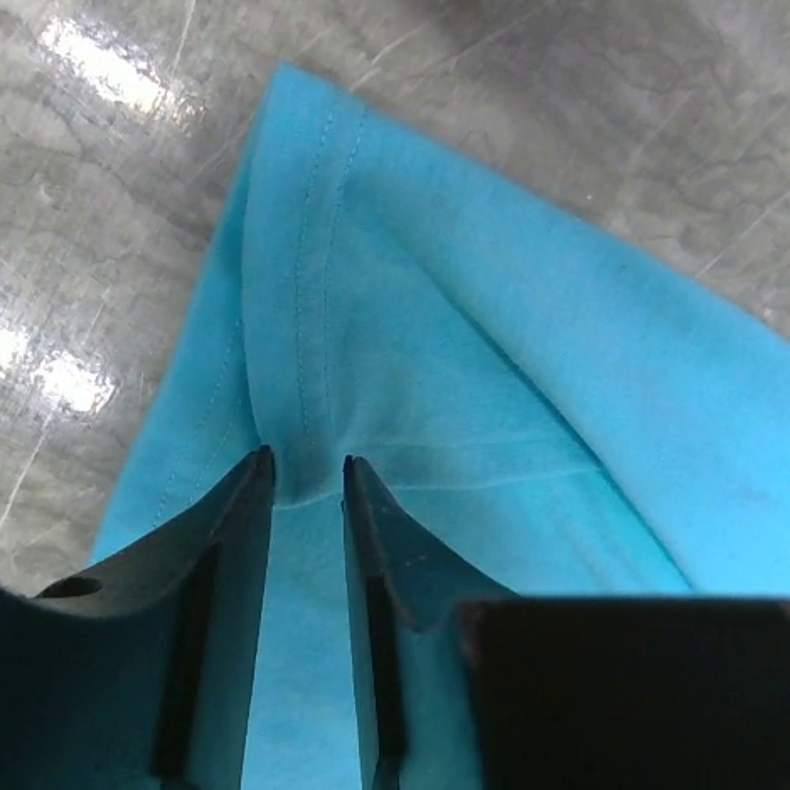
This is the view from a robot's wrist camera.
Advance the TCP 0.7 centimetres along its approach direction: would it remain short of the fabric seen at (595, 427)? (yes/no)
Yes

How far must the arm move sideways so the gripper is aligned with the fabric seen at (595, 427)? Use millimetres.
72 millimetres right, roughly.

